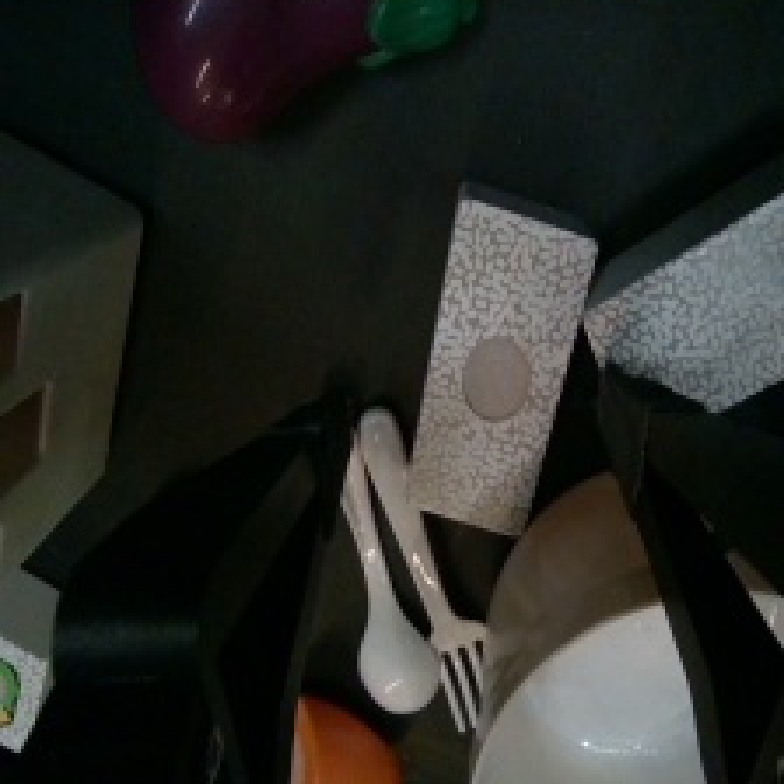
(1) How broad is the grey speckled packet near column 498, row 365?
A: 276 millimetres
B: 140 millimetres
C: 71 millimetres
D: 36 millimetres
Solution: D: 36 millimetres
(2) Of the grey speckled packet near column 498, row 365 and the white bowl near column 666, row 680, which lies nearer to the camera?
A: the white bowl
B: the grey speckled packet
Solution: B: the grey speckled packet
